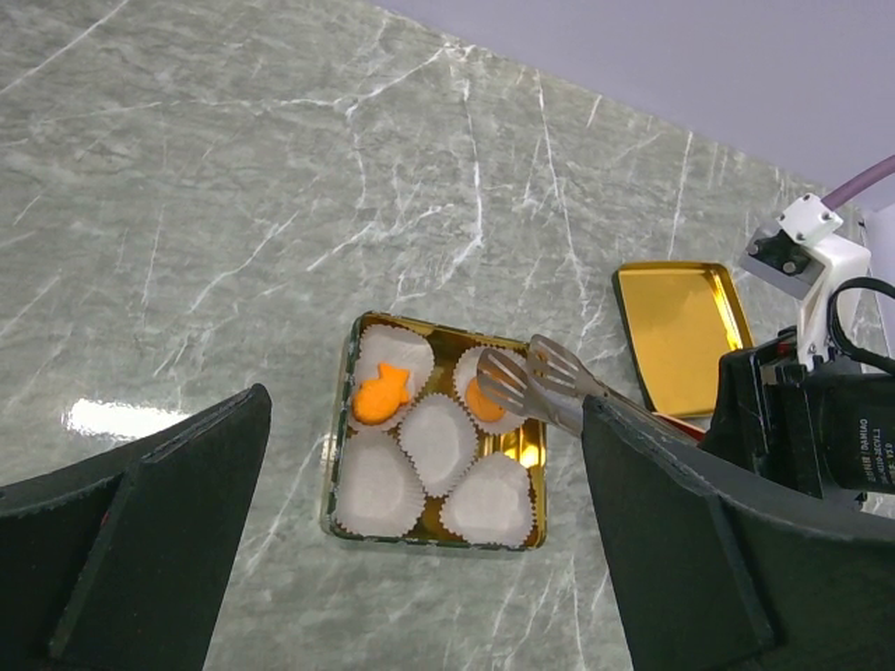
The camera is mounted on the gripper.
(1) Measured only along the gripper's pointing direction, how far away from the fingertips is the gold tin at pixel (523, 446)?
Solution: Approx. 5.9 inches.
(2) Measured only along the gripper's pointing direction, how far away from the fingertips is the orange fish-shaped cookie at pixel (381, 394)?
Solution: Approx. 6.5 inches.
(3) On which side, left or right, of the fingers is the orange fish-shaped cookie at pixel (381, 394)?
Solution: Should be left.
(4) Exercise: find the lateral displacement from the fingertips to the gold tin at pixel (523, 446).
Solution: Around 2.8 inches to the right.
